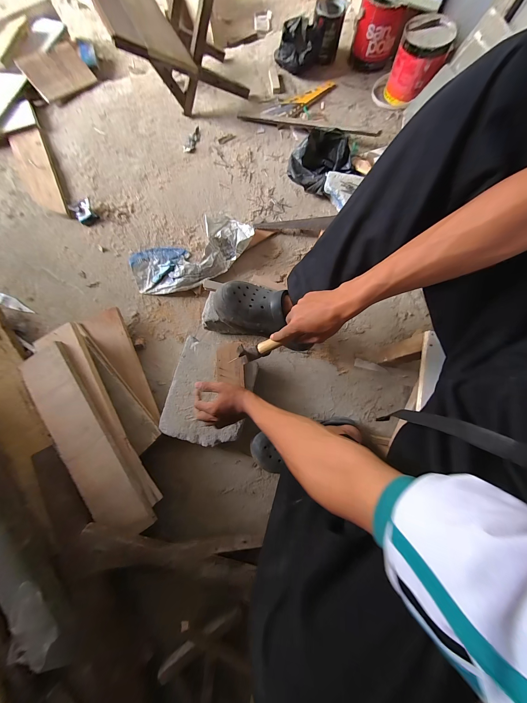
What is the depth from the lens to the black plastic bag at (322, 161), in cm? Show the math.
Edge pixels: (286, 172), (356, 173)
Physical span parallel to the image plane: about 22.2 cm
Span in the image = sqrt((356 - 286)^2 + (173 - 172)^2) = 70 px
Focal length: about 240 px
Depth = focal length * physical span / span in the image = 240 * 22.2 / 70 = 76.1 cm
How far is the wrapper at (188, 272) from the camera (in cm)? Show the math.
Edge pixels: (137, 286), (253, 227)
Physical span parallel to the image plane: about 39.1 cm
Span in the image = sqrt((253 - 137)^2 + (286 - 227)^2) = 130 px
Depth = focal length * physical span / span in the image = 240 * 39.1 / 130 = 72.2 cm
